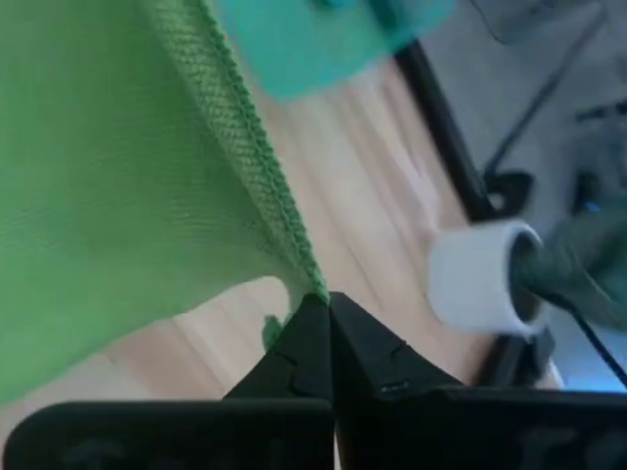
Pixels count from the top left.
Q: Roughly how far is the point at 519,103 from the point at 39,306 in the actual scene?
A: 2812 mm
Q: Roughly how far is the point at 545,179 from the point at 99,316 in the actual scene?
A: 2909 mm
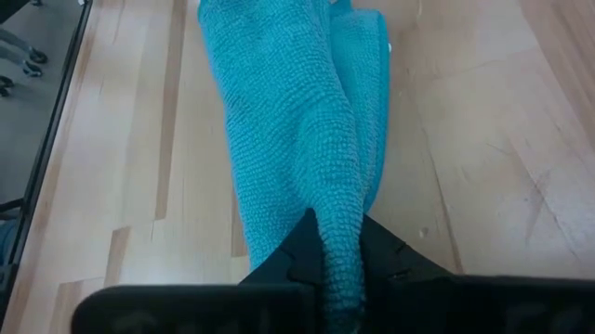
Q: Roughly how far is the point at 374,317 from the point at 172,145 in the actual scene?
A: 133 mm
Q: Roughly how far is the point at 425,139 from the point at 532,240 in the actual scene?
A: 44 mm
